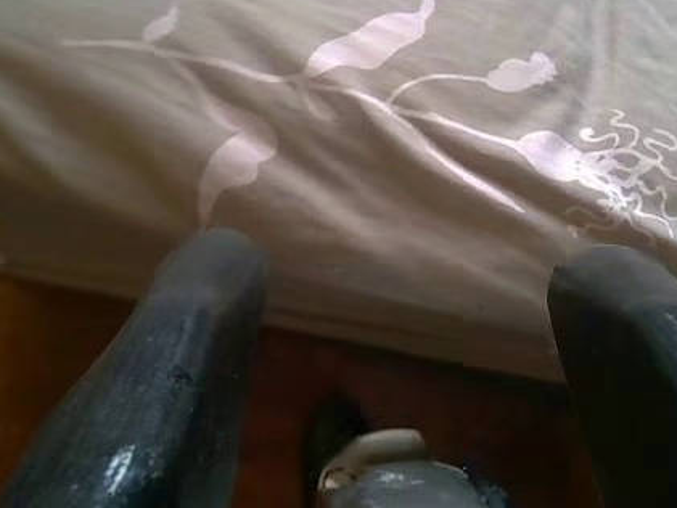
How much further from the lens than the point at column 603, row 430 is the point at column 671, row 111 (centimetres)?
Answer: 19.0 cm.
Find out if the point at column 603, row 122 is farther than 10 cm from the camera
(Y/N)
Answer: Y.
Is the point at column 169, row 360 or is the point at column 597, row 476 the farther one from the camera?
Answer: The point at column 597, row 476.
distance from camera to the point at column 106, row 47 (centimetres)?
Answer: 26.4 cm.
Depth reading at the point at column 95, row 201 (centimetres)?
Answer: 28.5 cm.
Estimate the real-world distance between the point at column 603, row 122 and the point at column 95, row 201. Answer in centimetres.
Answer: 22.2 cm.
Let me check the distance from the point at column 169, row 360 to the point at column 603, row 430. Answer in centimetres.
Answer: 5.7 cm.
